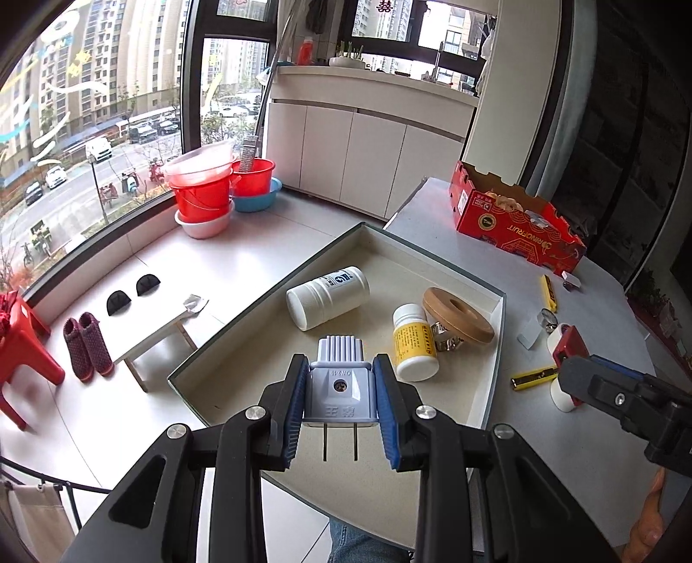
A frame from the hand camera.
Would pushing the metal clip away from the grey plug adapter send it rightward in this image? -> yes
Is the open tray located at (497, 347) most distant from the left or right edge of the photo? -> left
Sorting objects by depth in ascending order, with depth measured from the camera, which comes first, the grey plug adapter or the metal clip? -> the grey plug adapter
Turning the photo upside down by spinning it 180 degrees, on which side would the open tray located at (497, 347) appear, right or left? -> left
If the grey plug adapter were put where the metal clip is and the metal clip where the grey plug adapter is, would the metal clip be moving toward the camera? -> yes
